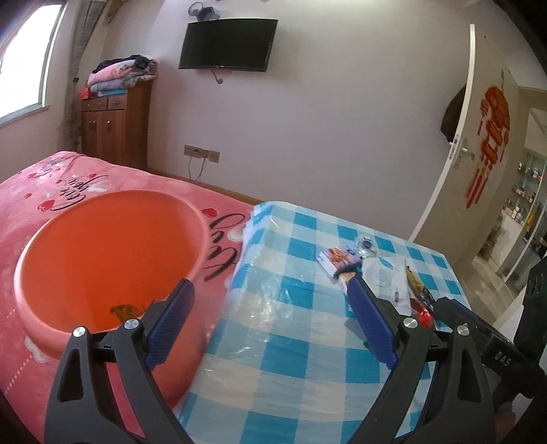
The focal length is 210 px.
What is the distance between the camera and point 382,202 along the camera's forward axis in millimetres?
1431

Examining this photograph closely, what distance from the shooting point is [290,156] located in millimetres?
1457

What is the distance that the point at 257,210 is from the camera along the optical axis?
561mm

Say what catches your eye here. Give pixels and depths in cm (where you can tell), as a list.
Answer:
- pink bedspread [51, 184]
- small printed card packet [336, 259]: 36.3 cm
- orange bucket [112, 269]: 23.0 cm
- white wrapper [386, 276]: 29.4 cm
- checked table [290, 341]: 24.4 cm

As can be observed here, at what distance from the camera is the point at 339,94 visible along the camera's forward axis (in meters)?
1.142

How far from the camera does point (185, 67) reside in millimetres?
1179

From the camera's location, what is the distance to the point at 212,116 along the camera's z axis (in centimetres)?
143.4

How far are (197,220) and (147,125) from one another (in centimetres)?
196.9

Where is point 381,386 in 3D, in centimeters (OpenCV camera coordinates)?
(15.2, 22.4, 19.1)

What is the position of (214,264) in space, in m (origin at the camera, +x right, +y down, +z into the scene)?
(-0.130, 0.096, 0.465)

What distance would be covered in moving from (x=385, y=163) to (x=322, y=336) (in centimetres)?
139.8

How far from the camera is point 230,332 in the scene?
238 millimetres

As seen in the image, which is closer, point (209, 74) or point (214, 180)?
point (209, 74)

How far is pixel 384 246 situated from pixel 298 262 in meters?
0.268

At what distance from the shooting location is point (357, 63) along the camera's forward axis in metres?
0.991

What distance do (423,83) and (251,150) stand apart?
54.76 inches

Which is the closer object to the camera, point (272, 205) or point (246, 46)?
point (272, 205)

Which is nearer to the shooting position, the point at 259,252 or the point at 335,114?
the point at 259,252
